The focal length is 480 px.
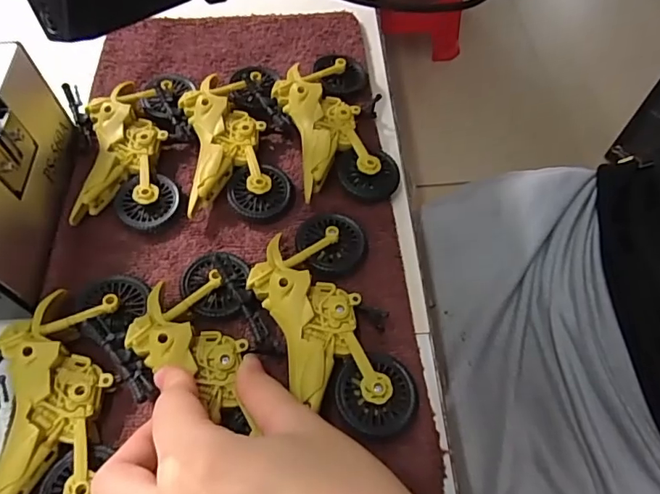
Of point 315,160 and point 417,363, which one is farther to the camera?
point 315,160

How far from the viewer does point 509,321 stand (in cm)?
39.3

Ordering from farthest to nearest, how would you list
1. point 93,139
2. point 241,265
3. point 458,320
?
point 458,320
point 93,139
point 241,265

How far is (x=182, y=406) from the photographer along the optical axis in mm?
174

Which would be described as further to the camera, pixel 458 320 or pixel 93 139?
pixel 458 320

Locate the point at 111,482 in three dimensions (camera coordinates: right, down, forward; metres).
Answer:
(-0.077, 0.083, 0.170)

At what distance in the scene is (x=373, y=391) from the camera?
0.217 metres

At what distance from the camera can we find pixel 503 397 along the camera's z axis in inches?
14.45

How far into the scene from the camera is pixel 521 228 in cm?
42.8

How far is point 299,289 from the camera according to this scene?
0.779 feet

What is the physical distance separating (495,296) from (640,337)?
107mm

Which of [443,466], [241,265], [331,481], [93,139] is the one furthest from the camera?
[93,139]

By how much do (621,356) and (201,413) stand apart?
0.304 m

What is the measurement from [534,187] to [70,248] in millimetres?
397

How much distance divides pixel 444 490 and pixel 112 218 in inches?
8.99

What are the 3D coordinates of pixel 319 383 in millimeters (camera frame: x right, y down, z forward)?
(-5, 61, 215)

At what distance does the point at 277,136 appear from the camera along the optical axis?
1.034 ft

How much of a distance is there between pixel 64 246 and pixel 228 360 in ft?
0.401

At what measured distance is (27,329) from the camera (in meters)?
0.228

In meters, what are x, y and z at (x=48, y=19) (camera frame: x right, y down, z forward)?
(-0.118, -0.096, 0.203)

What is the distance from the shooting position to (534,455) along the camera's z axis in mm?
355

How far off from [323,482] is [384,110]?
9.89 inches

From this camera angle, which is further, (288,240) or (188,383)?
(288,240)
